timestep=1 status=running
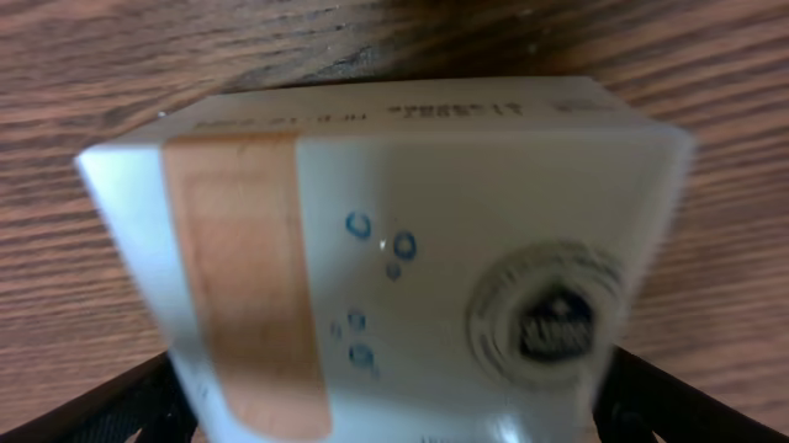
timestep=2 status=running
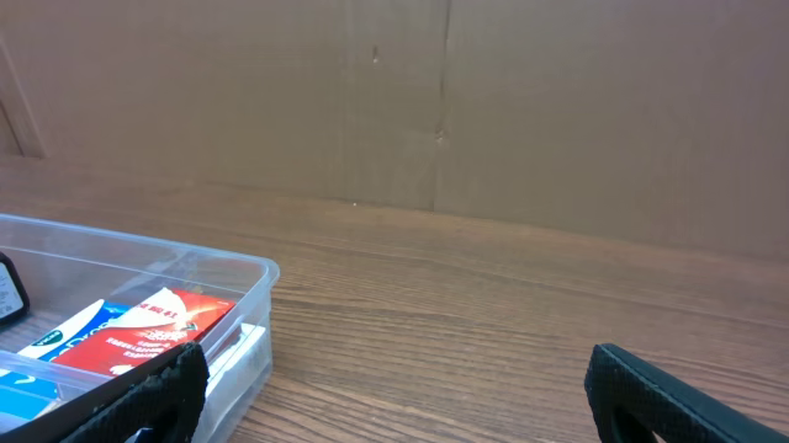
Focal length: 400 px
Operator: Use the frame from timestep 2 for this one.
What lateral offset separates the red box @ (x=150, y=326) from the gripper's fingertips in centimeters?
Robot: left: 16.4 cm
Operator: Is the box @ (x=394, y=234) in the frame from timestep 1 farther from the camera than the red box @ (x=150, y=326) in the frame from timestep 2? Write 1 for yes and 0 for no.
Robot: 0
